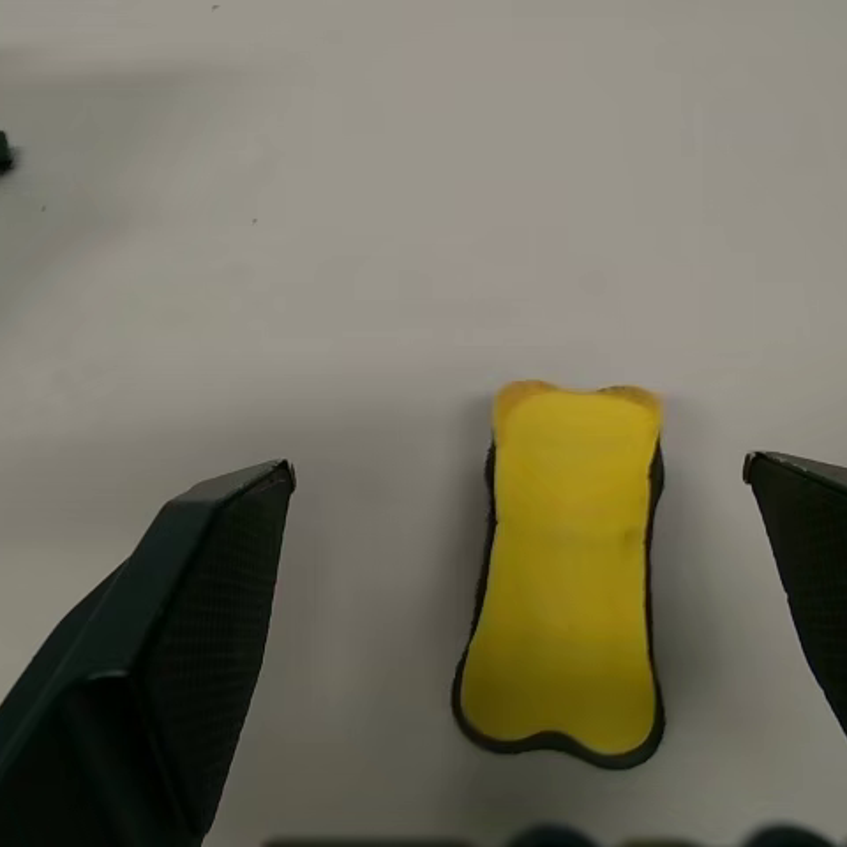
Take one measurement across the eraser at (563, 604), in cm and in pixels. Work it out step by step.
Real span ≈ 6.8 cm
Edges: (555, 751), (575, 390)
Span in pixels = √((575 - 555)² + (751 - 390)²) = 362 px
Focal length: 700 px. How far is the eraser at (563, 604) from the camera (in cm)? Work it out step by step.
Depth = focal length × real span / span in pixels = 700 × 6.8 / 362 = 13.1 cm
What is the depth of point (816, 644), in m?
0.088
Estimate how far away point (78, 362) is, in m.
0.183
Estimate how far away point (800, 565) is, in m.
0.091
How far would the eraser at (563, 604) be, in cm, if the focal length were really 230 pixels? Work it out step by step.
Depth = focal length × real span / span in pixels = 230 × 6.8 / 362 = 4.3 cm
